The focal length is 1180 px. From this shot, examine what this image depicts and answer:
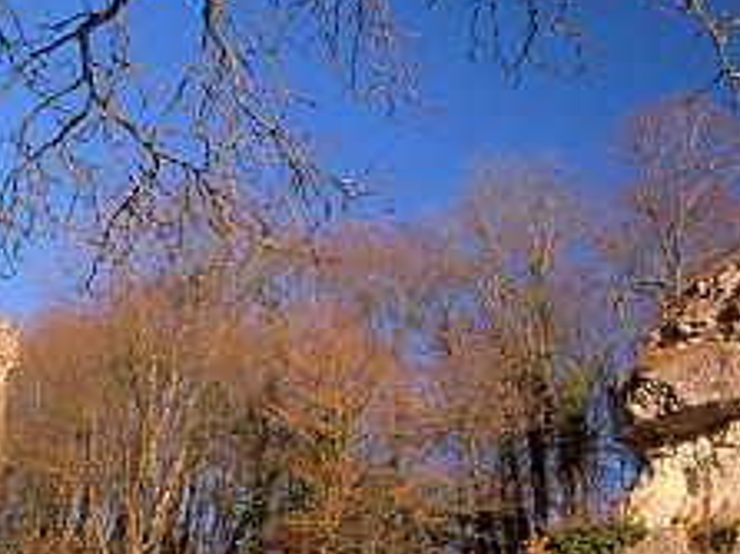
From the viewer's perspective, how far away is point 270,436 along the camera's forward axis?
23338 millimetres

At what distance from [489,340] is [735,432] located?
9072 millimetres

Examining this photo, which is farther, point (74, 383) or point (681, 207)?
point (681, 207)

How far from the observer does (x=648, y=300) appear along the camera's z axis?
26657mm

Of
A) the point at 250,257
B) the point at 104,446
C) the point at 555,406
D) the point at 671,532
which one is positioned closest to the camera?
the point at 250,257

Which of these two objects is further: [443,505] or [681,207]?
[681,207]

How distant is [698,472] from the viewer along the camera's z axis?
1740 centimetres

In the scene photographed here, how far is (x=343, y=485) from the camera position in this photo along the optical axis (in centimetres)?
1912

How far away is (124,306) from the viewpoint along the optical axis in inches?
745

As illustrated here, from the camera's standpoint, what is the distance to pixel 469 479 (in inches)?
927

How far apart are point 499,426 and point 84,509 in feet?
27.6

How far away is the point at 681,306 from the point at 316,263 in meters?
16.3

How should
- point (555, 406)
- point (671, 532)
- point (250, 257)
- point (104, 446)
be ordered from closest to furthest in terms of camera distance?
point (250, 257)
point (671, 532)
point (104, 446)
point (555, 406)

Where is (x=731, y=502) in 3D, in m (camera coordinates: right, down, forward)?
(5.14, 3.21, 16.86)

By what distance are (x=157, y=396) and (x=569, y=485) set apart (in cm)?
975

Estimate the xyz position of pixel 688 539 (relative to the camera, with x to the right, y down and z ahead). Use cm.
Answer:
(451, 372, 1681)

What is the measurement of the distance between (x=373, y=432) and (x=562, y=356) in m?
7.32

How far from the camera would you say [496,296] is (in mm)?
26523

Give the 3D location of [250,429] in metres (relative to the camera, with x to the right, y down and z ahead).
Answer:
(-2.38, 3.04, 23.44)

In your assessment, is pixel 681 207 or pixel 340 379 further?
pixel 681 207

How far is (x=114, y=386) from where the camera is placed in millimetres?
20254

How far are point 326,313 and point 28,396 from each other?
7726 mm

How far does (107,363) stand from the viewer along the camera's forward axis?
66.1 feet
